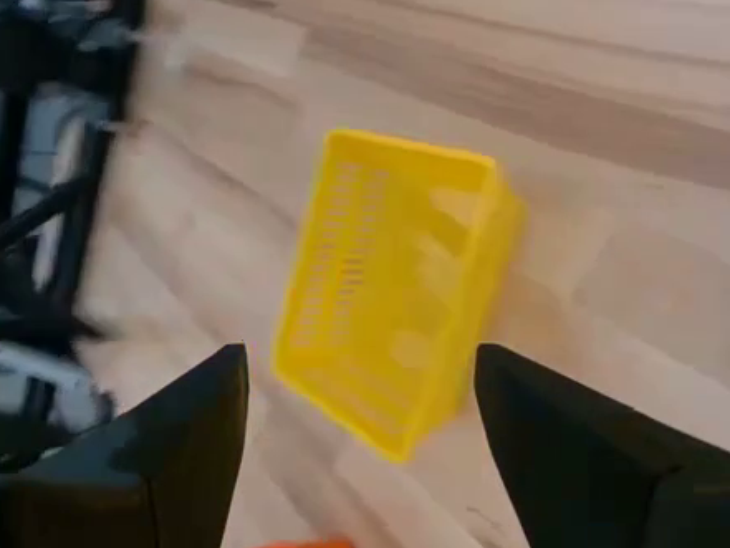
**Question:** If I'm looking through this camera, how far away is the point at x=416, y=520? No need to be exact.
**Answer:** 0.33 m.

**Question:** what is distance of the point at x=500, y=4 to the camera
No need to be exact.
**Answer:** 0.30 m.

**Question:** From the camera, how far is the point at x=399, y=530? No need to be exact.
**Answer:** 0.33 m.

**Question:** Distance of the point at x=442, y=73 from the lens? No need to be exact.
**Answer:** 0.33 m.

